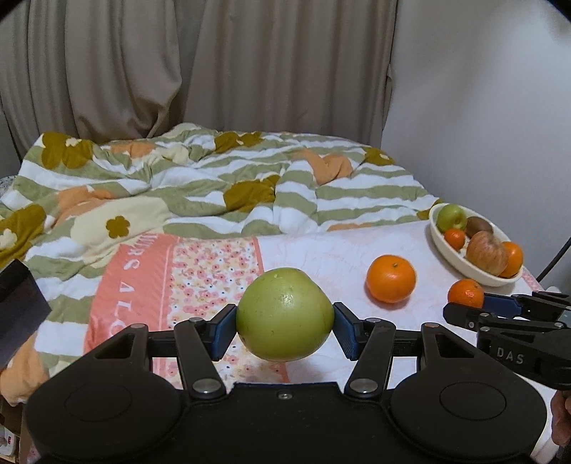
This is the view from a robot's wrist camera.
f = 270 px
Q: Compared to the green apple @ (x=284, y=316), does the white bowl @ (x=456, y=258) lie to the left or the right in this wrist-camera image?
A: right
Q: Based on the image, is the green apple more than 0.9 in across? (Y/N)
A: Y
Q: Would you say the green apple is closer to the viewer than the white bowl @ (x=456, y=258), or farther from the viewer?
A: closer
